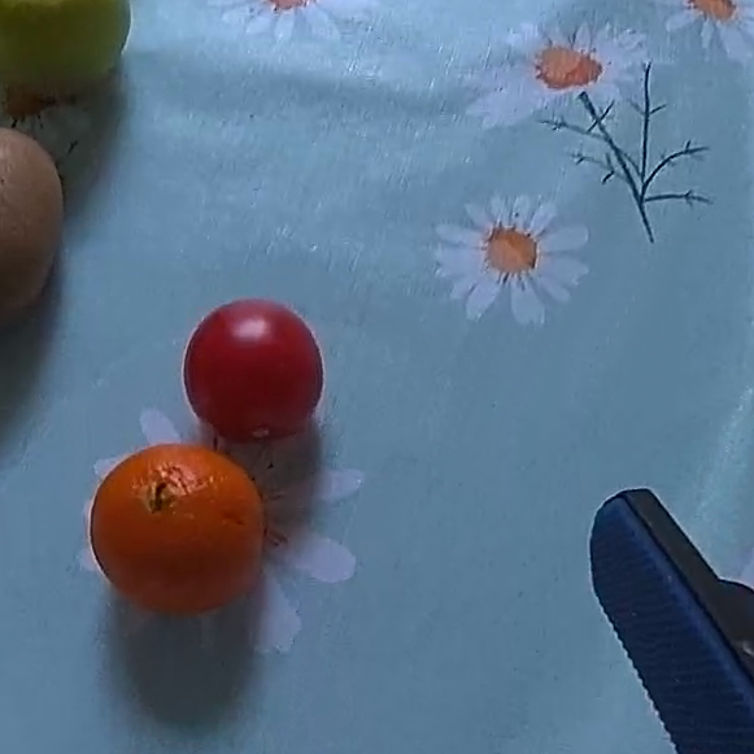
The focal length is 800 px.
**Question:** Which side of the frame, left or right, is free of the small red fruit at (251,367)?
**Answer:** Right.

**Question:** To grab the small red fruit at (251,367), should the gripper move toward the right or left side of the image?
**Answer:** Left.

